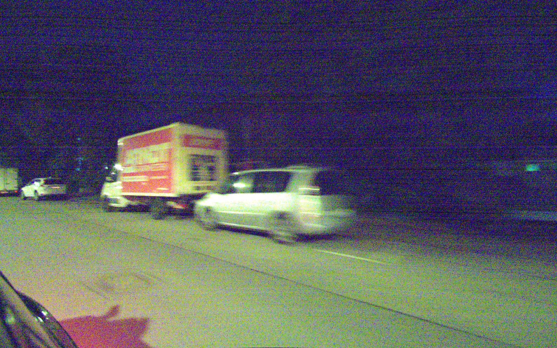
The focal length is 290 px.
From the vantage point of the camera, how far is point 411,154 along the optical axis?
9523mm

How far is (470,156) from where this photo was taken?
8453 millimetres

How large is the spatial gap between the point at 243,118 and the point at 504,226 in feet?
60.1

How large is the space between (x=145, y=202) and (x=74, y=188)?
68.4 feet

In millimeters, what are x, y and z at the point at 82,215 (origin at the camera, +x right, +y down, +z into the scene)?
(-8322, 1775, 12593)

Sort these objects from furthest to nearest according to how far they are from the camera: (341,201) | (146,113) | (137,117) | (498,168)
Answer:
(137,117)
(146,113)
(498,168)
(341,201)

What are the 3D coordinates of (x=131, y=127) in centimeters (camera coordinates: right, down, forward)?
(-1342, -417, 2728)

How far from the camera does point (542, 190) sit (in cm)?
835

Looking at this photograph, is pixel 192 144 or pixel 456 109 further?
pixel 192 144

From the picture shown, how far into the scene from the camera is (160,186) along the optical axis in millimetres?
10095

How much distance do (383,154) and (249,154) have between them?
46.8 feet

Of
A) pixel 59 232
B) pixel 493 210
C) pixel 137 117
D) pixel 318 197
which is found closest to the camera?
pixel 318 197

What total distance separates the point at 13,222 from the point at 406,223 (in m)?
13.5

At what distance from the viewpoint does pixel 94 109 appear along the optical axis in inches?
1010

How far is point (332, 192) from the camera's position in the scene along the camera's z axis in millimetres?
6319

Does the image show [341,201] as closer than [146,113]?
Yes

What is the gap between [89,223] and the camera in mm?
10030

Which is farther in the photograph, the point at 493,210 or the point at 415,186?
the point at 415,186

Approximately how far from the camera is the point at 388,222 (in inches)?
340

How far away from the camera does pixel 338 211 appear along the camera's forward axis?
6.33m

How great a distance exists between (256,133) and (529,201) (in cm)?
1646

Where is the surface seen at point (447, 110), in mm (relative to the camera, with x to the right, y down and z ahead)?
(4275, -1498, 7137)

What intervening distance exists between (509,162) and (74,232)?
13046 mm
